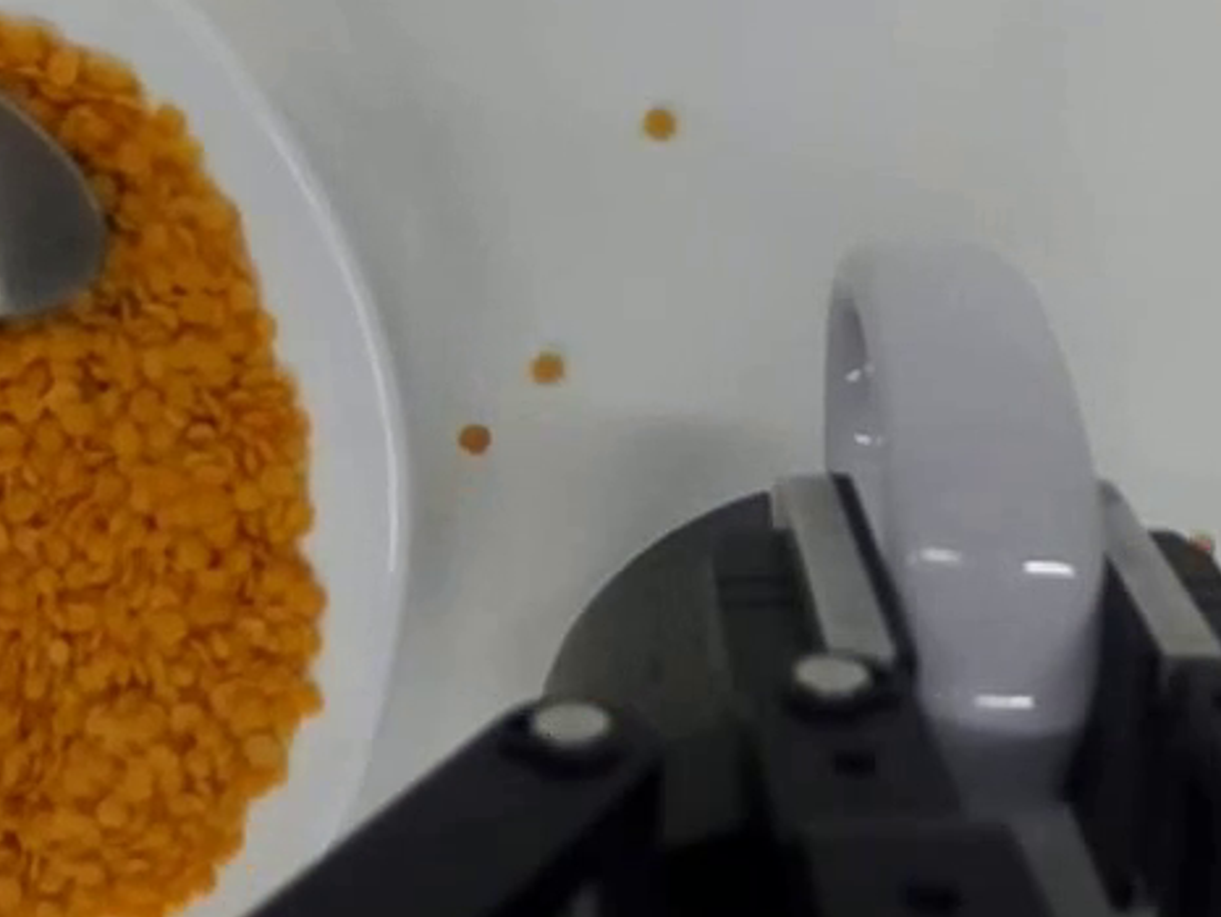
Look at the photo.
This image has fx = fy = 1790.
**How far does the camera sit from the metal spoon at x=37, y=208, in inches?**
I'd say 8.5 in.

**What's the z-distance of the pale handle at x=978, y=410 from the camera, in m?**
I'd say 0.154 m.

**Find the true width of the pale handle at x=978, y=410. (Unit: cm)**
Around 2.0 cm across.

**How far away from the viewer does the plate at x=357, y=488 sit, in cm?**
Roughly 22.7 cm.

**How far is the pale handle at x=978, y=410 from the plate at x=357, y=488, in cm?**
Around 9.8 cm, point to point.

